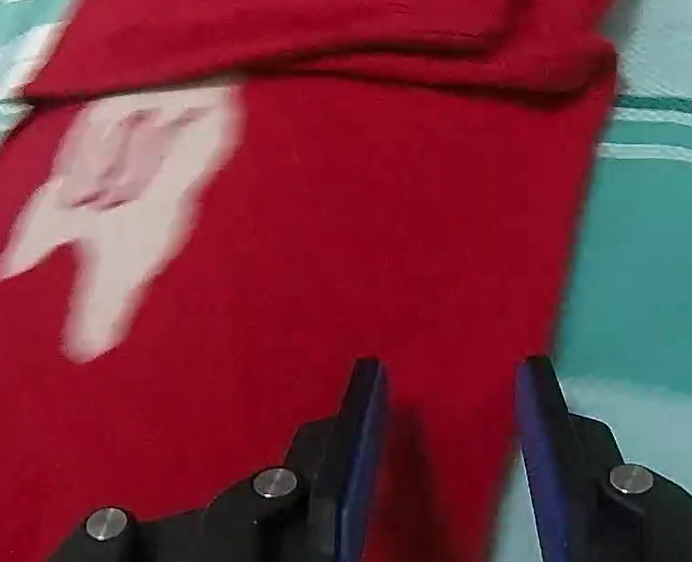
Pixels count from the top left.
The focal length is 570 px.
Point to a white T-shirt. I don't see a white T-shirt.
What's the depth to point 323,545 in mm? 75 millimetres
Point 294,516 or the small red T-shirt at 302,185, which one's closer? point 294,516
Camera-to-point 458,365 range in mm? 134 millimetres
